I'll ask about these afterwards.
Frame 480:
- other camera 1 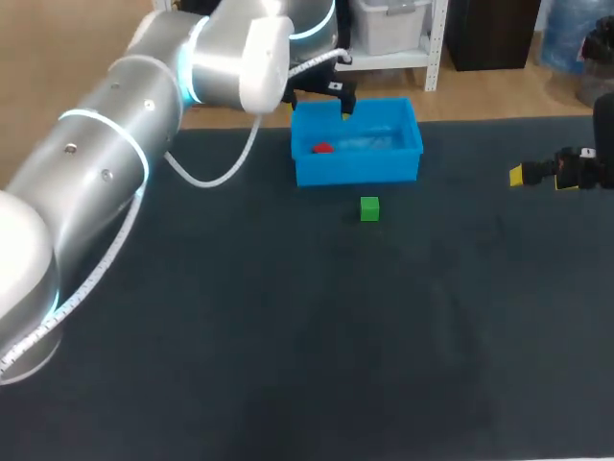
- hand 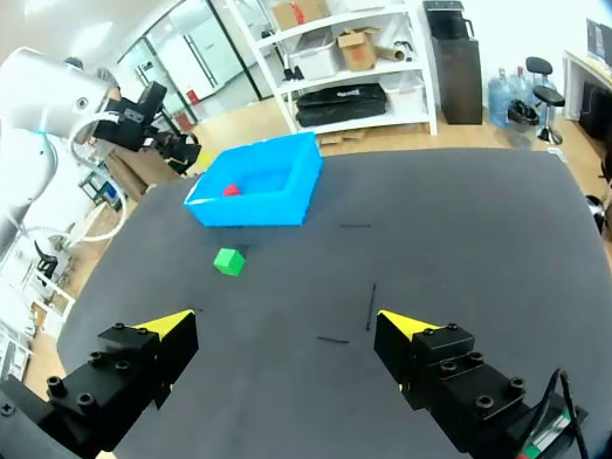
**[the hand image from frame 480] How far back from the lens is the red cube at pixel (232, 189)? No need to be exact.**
It's 47 centimetres away.

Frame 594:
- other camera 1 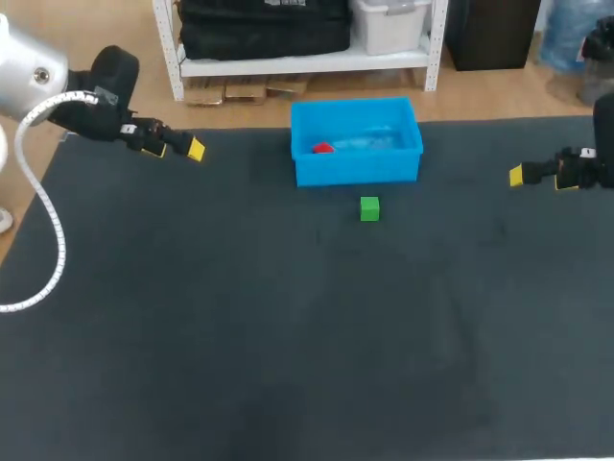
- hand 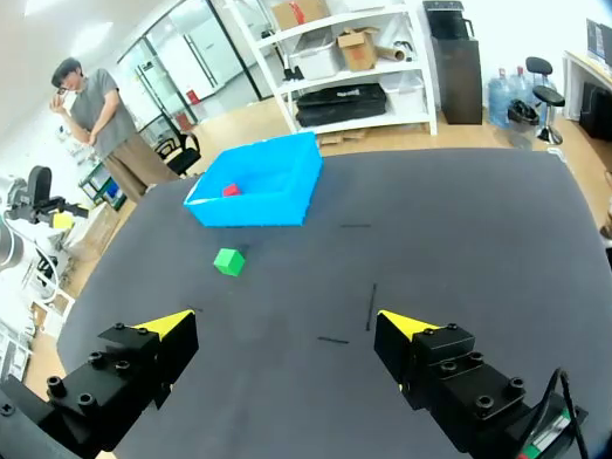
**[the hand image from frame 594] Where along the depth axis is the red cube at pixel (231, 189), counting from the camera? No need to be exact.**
47 centimetres, roughly.

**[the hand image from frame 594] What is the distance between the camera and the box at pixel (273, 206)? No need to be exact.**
Roughly 36 centimetres from the viewpoint.

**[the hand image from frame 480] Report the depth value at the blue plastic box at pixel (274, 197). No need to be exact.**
34 centimetres from the camera.

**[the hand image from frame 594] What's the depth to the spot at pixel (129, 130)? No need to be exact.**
Estimated at 115 centimetres.

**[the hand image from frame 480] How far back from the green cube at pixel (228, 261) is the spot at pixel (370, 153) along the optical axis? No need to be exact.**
10 centimetres farther.

